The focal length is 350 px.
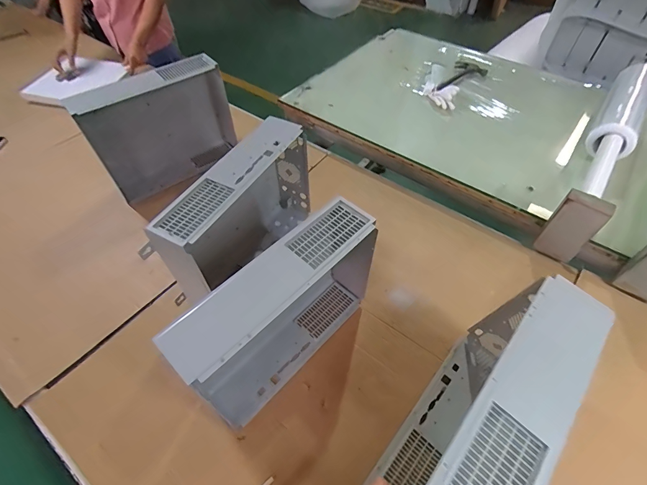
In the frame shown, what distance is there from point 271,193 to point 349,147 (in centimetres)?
33.5

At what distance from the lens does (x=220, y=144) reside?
1.301m

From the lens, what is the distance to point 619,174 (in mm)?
1013

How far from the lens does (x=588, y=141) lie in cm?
105.2

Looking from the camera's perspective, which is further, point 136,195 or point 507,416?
point 136,195

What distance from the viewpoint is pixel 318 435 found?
720 millimetres

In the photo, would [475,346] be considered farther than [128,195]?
No

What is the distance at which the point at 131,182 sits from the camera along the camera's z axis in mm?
1188

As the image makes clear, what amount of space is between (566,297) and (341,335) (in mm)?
476

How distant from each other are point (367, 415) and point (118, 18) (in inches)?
73.16

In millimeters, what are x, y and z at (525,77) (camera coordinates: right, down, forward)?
(912, -747, 1577)

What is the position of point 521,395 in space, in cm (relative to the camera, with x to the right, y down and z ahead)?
(26.1, 20.2, 46.1)

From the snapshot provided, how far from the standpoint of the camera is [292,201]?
1.090 m

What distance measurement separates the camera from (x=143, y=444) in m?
0.740

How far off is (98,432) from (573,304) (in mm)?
951

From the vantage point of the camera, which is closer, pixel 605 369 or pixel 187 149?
pixel 605 369

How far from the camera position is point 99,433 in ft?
2.476

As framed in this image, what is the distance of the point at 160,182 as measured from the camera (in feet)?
4.025

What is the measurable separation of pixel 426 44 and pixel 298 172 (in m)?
1.226

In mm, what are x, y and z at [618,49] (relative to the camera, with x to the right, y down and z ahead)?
(1651, -1081, 1953)

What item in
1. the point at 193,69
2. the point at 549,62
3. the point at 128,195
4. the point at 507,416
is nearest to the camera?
the point at 507,416

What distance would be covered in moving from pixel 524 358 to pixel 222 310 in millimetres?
467

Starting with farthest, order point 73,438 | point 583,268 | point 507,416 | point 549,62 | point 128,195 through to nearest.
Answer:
point 549,62
point 128,195
point 583,268
point 73,438
point 507,416
